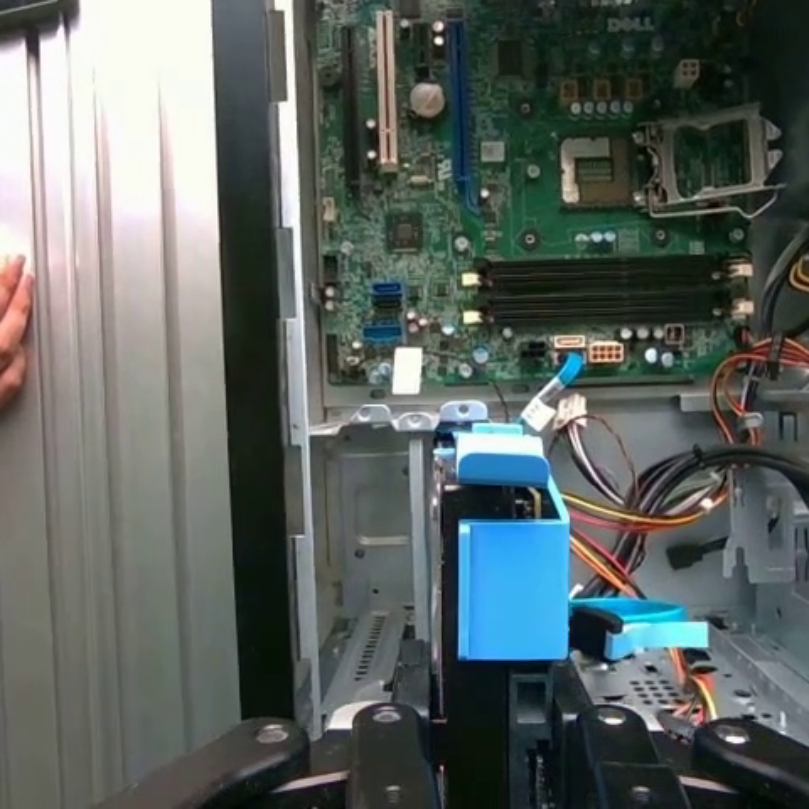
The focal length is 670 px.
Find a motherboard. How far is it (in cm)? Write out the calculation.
Pixel: (543, 169)
Endpoints: (321, 192), (764, 192)
Apparent size = 764 - 321 = 443 px
True size ≈ 24.7 cm
Depth = focal length × true size / apparent size = 670 × 24.7 / 443 = 37.4 cm
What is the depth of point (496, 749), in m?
0.121
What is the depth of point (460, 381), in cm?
38.7
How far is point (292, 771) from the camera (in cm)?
9.8
